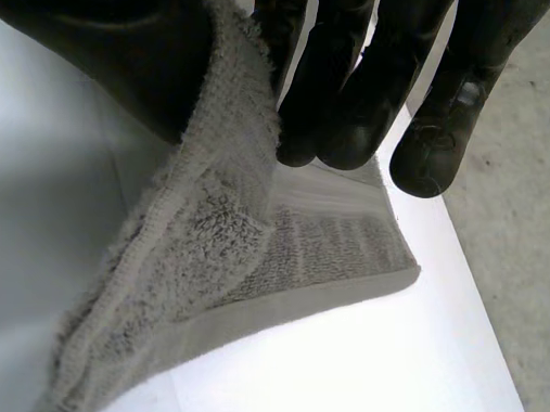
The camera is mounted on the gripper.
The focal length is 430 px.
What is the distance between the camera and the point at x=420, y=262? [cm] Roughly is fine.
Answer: 46 centimeters
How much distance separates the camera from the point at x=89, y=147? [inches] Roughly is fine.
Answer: 7 inches
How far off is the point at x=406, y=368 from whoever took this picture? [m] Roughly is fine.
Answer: 0.35 meters
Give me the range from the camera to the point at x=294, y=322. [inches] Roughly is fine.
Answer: 10 inches
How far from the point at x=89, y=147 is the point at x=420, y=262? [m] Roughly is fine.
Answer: 0.37 meters
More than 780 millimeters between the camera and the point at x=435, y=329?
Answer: No
